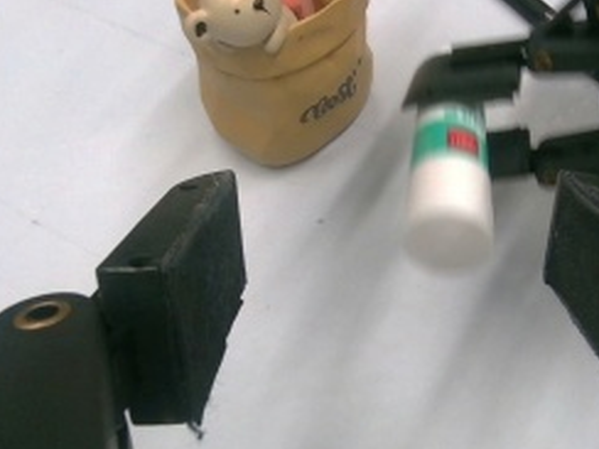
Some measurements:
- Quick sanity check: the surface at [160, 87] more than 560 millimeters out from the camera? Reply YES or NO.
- NO
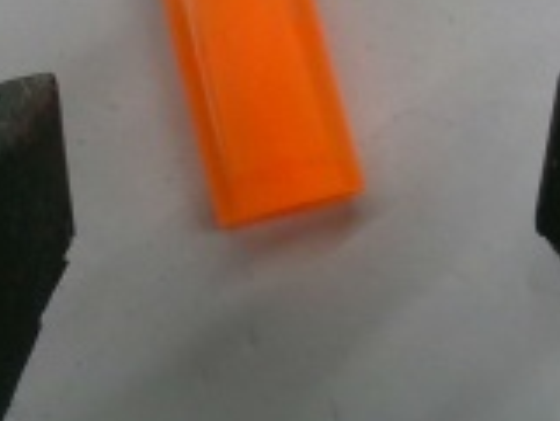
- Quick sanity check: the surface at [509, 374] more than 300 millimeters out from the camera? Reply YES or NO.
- NO
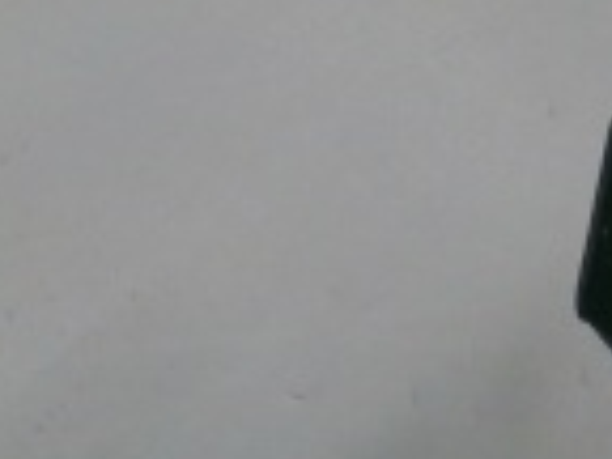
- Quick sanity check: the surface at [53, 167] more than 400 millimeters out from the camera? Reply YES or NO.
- NO
